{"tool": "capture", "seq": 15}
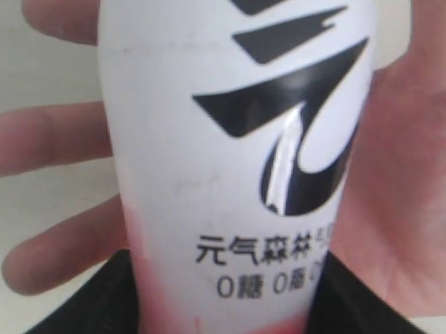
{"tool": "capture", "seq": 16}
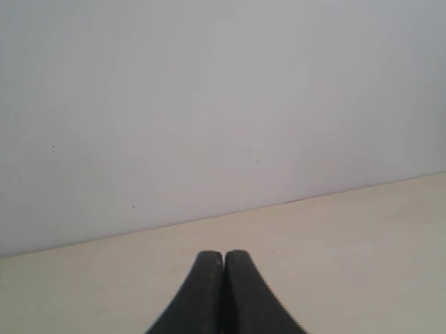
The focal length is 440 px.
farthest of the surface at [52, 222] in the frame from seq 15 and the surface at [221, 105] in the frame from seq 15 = The surface at [52, 222] in the frame from seq 15.
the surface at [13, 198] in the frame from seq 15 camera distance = 193 mm.
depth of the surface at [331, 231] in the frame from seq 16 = 608 mm.
